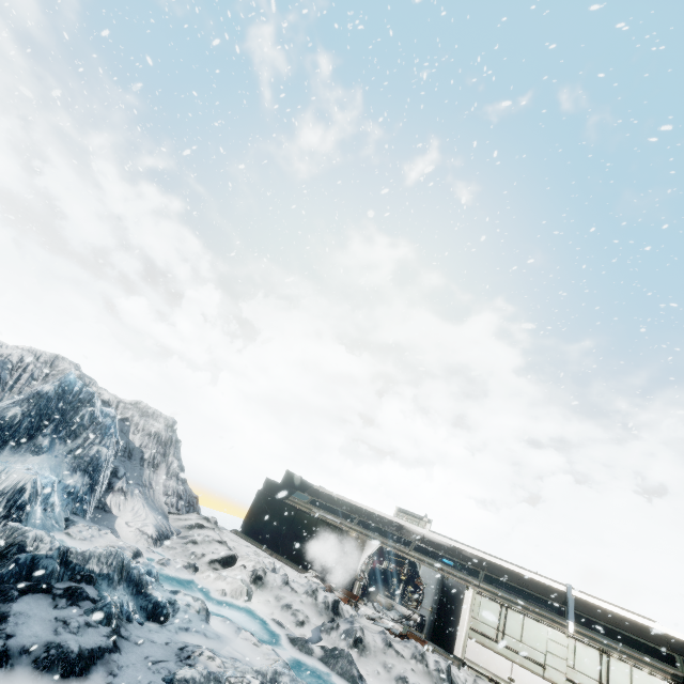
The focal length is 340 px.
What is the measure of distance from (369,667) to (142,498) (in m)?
13.5

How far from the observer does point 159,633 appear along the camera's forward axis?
853 cm

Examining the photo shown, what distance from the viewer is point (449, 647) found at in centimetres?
1538

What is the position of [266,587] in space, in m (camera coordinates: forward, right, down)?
(14.91, -3.28, 10.69)

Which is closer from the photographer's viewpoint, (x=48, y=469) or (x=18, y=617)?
(x=18, y=617)

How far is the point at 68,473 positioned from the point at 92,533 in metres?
3.73

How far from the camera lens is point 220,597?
13.1 m

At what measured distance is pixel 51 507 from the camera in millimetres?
12695

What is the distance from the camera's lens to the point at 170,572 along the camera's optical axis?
526 inches

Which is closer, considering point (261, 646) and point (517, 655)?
point (261, 646)

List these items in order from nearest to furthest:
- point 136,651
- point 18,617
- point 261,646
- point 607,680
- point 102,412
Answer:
point 18,617 → point 136,651 → point 261,646 → point 607,680 → point 102,412

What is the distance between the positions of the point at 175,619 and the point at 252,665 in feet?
8.06

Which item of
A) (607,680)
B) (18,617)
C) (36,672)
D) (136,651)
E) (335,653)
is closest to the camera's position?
(36,672)

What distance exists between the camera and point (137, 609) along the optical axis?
8.91 m

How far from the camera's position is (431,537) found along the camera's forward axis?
20.4 metres

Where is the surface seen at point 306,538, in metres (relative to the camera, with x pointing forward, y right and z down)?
(20.50, -2.15, 11.76)

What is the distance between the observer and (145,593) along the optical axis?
9.41m

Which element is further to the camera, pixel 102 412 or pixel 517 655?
pixel 102 412

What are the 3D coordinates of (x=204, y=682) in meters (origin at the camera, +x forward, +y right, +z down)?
(7.12, -2.86, 7.09)

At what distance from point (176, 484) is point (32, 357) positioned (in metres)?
11.2

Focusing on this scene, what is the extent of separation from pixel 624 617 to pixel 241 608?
56.2ft

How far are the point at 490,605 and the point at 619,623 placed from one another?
571cm

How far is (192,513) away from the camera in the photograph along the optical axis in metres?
21.2
